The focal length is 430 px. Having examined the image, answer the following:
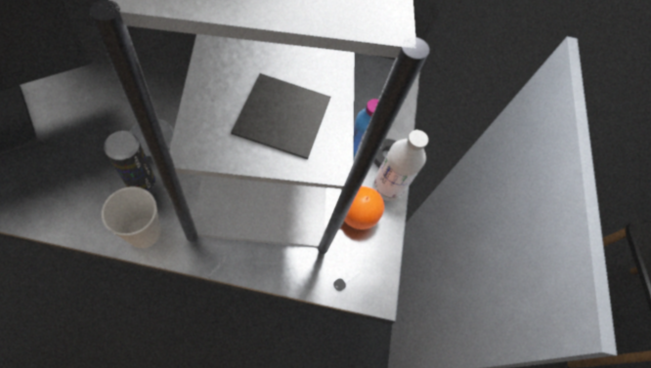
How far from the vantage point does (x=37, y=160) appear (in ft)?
2.501

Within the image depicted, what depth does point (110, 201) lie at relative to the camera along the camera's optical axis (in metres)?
0.654

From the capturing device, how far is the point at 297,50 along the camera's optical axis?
63.7 centimetres

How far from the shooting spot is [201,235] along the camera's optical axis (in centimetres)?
73.9

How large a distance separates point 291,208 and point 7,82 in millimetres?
552

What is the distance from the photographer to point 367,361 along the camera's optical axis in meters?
1.569

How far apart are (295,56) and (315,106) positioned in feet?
0.320

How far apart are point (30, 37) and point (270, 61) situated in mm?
418

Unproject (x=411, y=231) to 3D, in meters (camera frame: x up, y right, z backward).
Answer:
(-0.186, 0.330, -1.684)

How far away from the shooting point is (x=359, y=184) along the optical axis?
0.521 metres

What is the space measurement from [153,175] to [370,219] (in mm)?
400

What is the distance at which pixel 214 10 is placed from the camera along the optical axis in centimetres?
32.3

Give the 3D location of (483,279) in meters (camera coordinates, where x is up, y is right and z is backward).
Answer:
(-0.220, 0.360, -1.001)

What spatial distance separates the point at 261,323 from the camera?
1.571 metres

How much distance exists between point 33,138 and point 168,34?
358mm

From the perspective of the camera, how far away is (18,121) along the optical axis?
0.781 metres

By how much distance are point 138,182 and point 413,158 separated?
1.539 ft

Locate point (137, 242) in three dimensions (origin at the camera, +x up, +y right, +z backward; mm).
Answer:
(-95, -306, -678)
